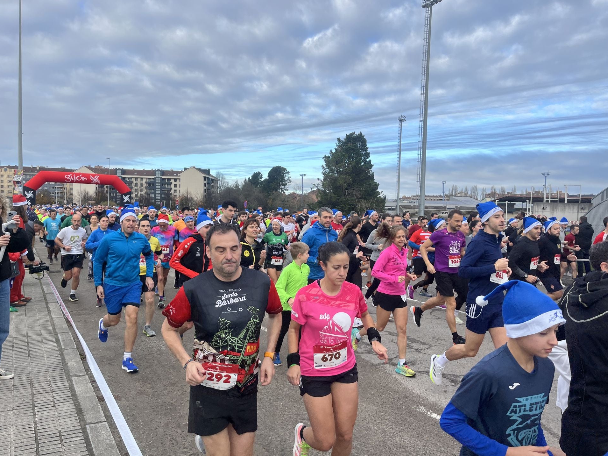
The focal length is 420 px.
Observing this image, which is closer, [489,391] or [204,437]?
[489,391]

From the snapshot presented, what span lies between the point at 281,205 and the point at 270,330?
6540 centimetres

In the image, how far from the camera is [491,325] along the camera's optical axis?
15.4 ft

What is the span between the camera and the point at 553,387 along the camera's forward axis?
5010mm

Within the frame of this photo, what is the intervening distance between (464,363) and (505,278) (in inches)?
59.0

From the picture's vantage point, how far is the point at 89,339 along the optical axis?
6893 millimetres

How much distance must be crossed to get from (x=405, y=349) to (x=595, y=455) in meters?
3.34

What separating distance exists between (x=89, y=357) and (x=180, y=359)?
12.0 feet

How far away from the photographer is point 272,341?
3.14m

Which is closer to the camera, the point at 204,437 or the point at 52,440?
the point at 204,437

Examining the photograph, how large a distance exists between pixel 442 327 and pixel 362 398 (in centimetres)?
363

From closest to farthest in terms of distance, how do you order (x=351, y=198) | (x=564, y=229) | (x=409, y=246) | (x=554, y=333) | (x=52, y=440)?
(x=554, y=333), (x=52, y=440), (x=409, y=246), (x=564, y=229), (x=351, y=198)

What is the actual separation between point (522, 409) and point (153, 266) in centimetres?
607

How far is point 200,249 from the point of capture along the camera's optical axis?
6.43 metres

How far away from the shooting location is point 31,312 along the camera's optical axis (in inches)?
321

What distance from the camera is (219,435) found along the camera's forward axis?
271cm

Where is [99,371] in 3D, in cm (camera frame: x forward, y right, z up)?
(506, -244, -171)

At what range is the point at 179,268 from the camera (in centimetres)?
612

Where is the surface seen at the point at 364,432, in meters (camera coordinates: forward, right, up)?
(4.00, 0.57, -1.93)

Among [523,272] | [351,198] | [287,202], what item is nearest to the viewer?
[523,272]

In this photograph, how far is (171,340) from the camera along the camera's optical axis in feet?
8.94

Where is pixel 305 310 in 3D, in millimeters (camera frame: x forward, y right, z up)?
(3433, 9, -666)

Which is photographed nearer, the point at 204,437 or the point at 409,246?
the point at 204,437
